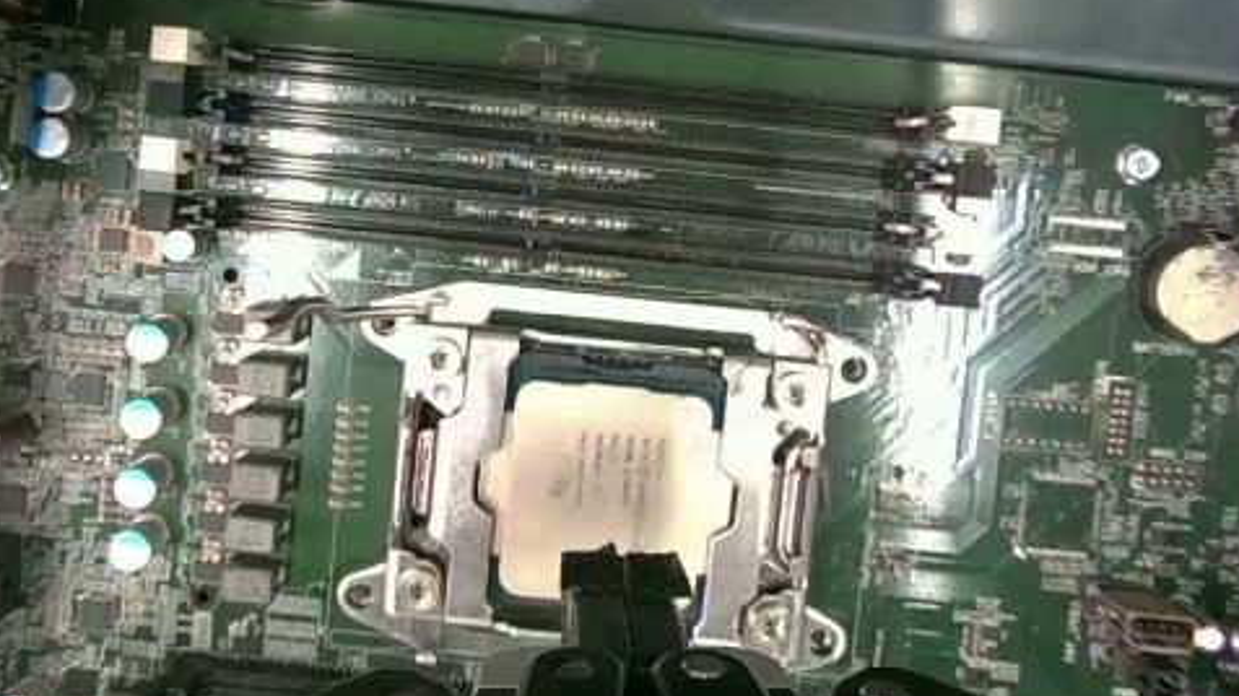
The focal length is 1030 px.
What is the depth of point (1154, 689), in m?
0.20
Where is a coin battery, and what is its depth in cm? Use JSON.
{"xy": [1201, 286], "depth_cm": 20.1}
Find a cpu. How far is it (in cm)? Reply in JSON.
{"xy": [603, 460], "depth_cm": 20.1}
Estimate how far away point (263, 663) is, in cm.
21.0
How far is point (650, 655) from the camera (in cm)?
12.3
